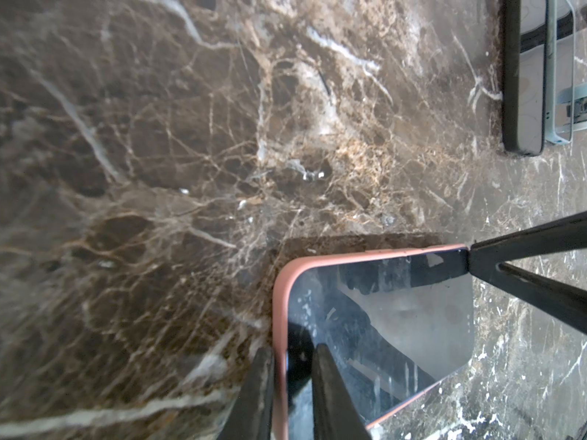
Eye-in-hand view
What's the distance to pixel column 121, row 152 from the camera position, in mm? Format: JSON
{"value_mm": 73}
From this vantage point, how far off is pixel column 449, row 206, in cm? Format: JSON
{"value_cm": 17.3}
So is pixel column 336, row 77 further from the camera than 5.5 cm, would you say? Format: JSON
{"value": true}
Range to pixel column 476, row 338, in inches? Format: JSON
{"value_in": 7.7}
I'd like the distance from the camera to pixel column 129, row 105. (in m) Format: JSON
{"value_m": 0.074}
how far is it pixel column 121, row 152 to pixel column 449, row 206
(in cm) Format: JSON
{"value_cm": 18.9}
